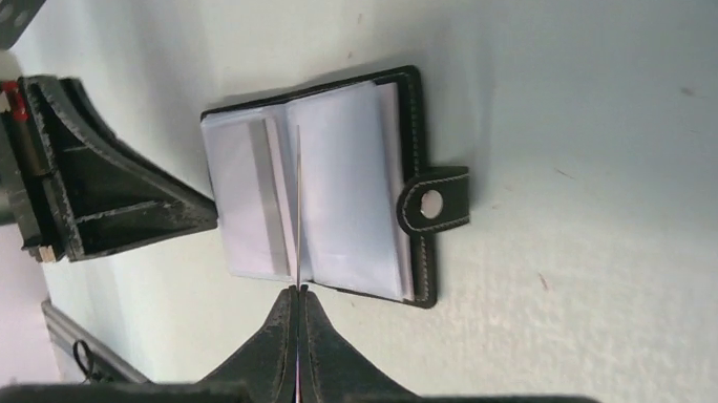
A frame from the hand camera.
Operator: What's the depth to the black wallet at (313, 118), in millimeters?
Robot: Maybe 211mm.
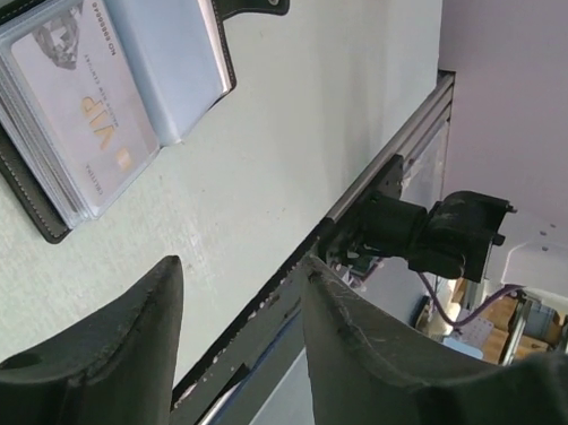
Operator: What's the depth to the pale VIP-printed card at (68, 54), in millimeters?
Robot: Maybe 209mm.
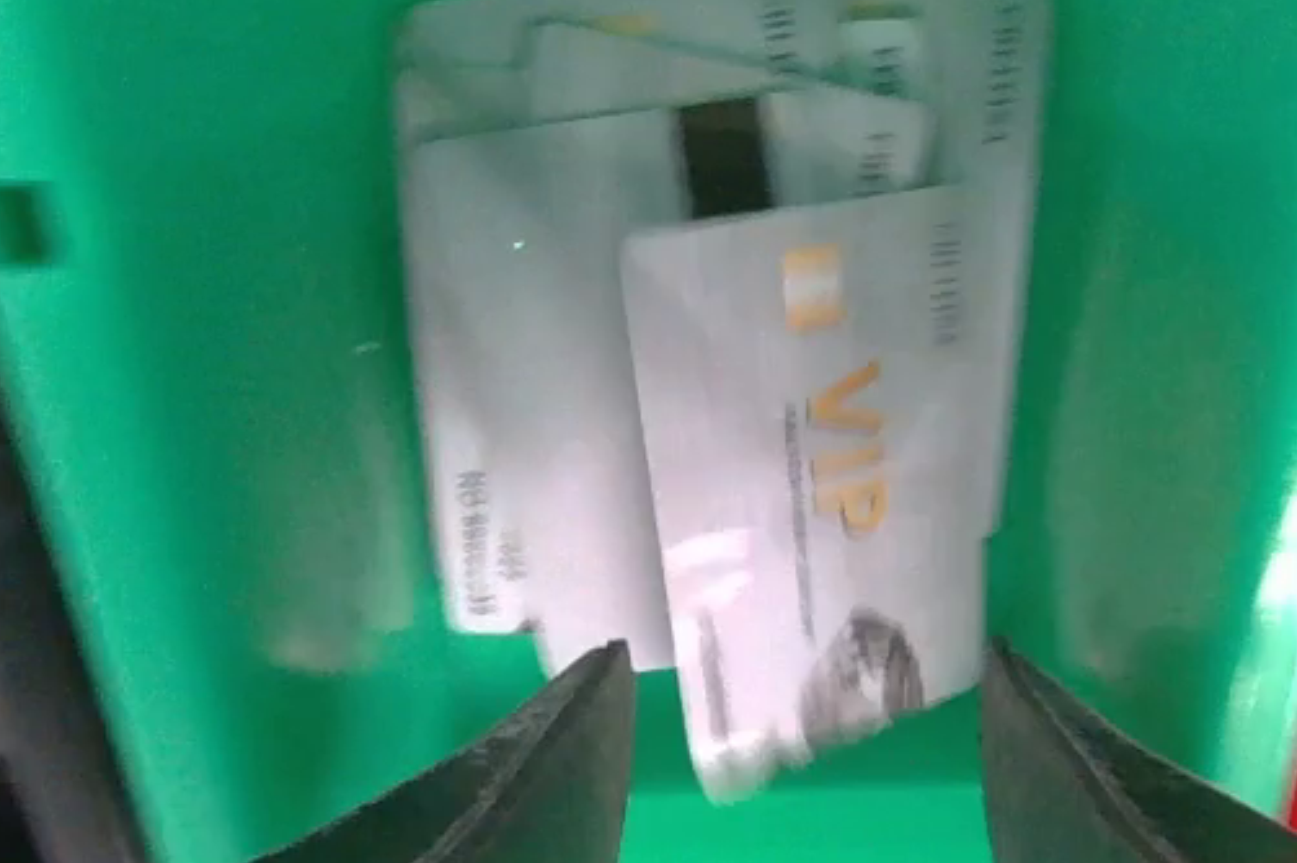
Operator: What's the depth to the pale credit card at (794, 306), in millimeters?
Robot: Maybe 170mm.
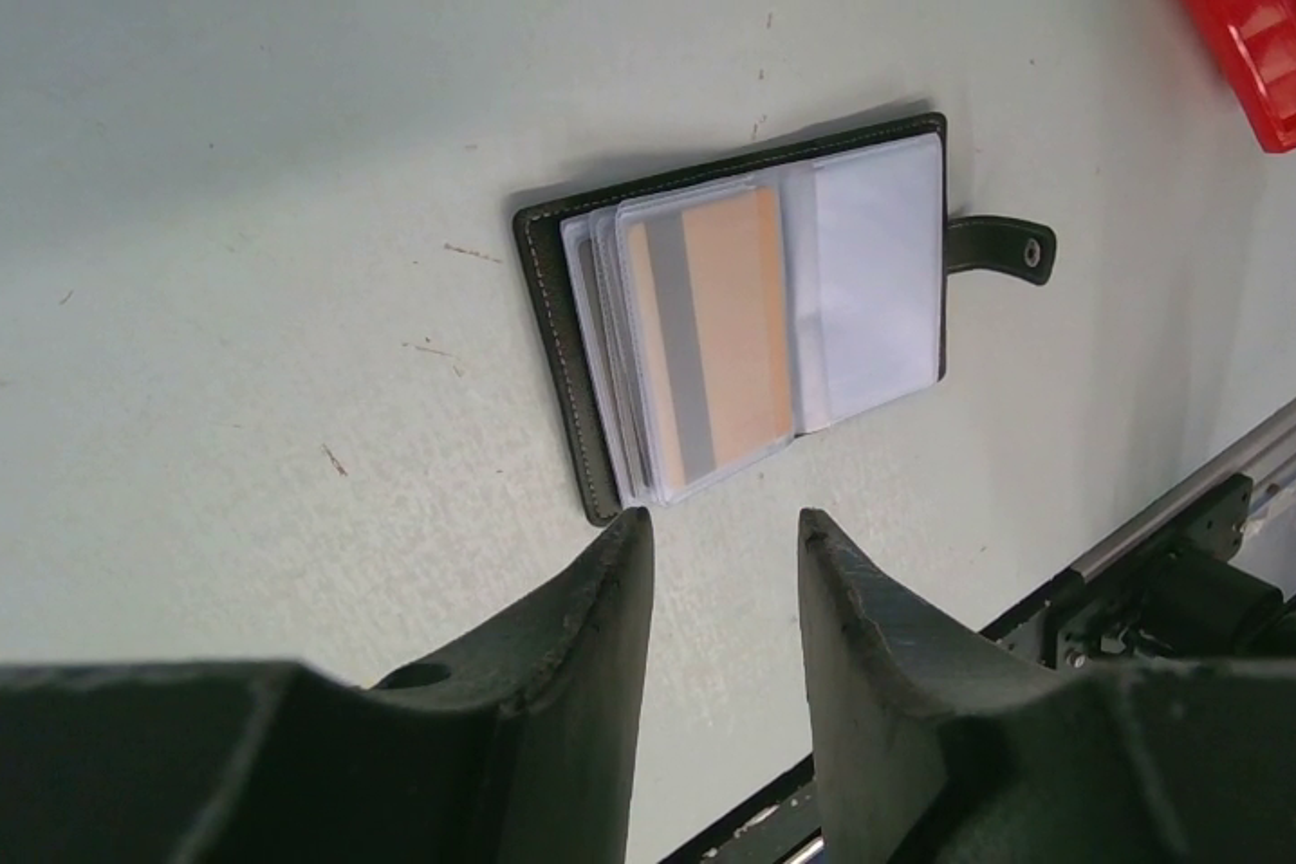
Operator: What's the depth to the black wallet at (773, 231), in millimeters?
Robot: Maybe 243mm.
